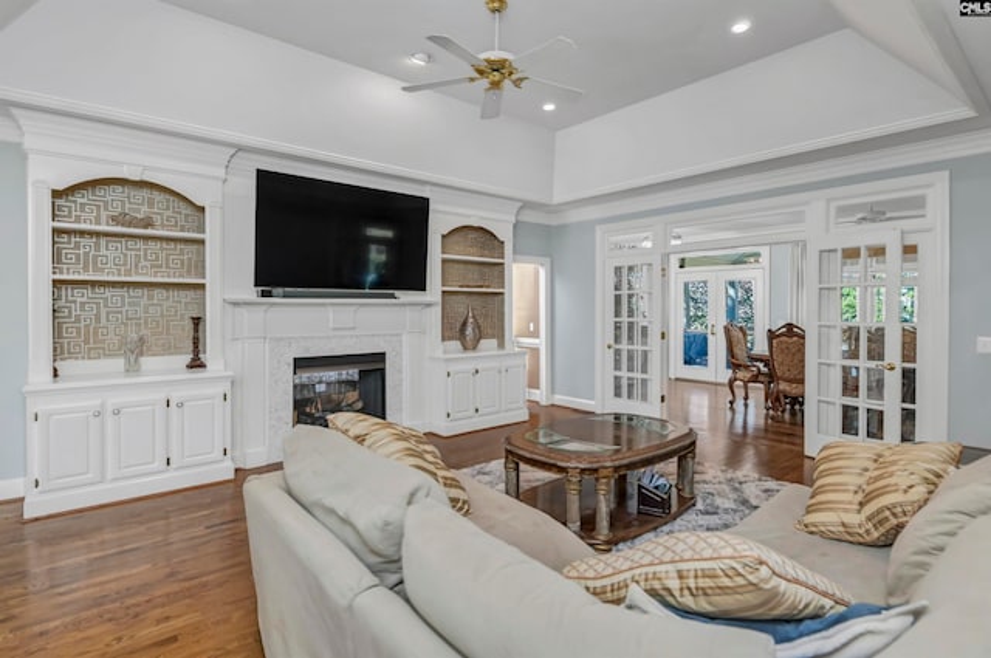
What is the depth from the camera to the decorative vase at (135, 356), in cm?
402.7
